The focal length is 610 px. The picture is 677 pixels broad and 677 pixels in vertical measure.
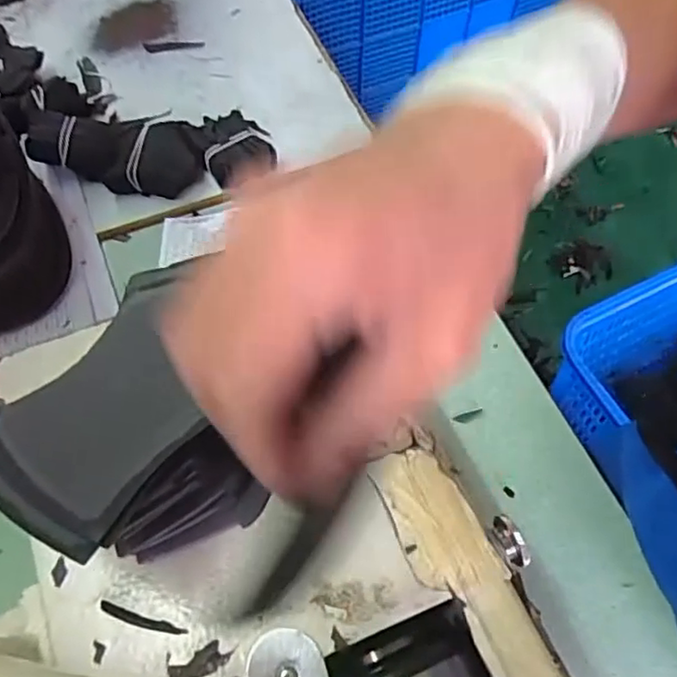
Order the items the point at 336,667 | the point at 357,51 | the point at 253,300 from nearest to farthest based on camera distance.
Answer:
the point at 253,300 < the point at 336,667 < the point at 357,51

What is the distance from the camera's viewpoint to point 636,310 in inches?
43.94

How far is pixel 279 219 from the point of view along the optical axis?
147 mm

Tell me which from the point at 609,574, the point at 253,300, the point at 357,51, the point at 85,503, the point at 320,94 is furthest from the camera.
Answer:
the point at 357,51

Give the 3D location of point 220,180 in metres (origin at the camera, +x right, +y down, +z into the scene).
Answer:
(-0.113, -0.150, 0.588)

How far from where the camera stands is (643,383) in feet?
4.196

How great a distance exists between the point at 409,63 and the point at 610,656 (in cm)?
135.0

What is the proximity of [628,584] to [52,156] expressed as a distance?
0.592 meters

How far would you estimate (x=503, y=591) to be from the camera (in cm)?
29.7

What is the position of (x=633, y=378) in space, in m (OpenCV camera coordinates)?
(0.609, 0.084, 1.277)

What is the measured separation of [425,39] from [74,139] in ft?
3.488

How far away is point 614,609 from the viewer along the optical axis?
41.3 centimetres

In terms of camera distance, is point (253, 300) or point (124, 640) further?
point (124, 640)

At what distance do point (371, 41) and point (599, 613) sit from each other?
4.183ft

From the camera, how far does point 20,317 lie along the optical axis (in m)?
0.510

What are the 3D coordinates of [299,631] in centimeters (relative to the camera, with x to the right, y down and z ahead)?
(-1.8, 13.8, 28.4)

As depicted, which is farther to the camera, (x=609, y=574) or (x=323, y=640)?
(x=609, y=574)

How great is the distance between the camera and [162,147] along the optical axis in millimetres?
591

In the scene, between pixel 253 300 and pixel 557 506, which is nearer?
pixel 253 300

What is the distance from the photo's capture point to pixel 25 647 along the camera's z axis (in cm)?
28.1

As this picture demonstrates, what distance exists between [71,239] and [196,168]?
0.133 metres

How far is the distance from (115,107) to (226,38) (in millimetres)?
151

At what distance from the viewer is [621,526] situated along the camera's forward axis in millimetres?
443
